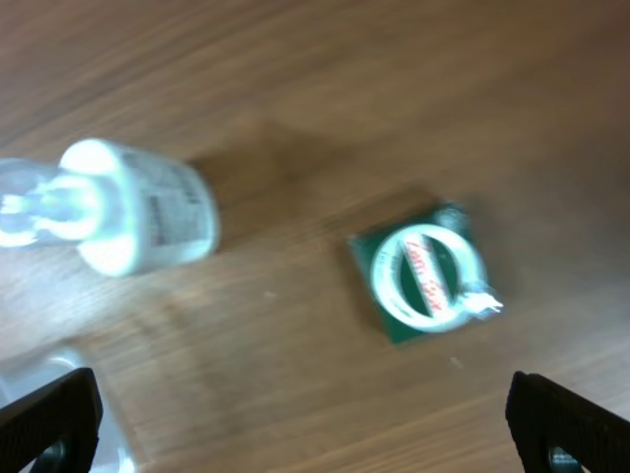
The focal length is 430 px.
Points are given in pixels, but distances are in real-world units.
<question>What distance separates pixel (299,24) from pixel (374,453)?</question>
<answer>26.8cm</answer>
<question>Where along the depth axis is pixel (75,277), counting from the camera?</question>
<answer>28.3cm</answer>
<question>Estimate the camera's range to pixel (277,392).</question>
<answer>26.9cm</answer>
<question>Estimate the distance that separates pixel (410,92) and pixel (190,404).</question>
<answer>23.9cm</answer>
<question>Estimate the camera's range to pixel (190,404).</question>
<answer>27.6cm</answer>
<question>Tell me how far into the scene pixel (374,453) sits, measured from the camera.</question>
<answer>26.2cm</answer>
<question>Looking at this photo, what's the depth of pixel (398,298)?</question>
<answer>23.0cm</answer>
<question>From this vantage point, how far off is pixel (299,24)?</question>
<answer>25.9cm</answer>
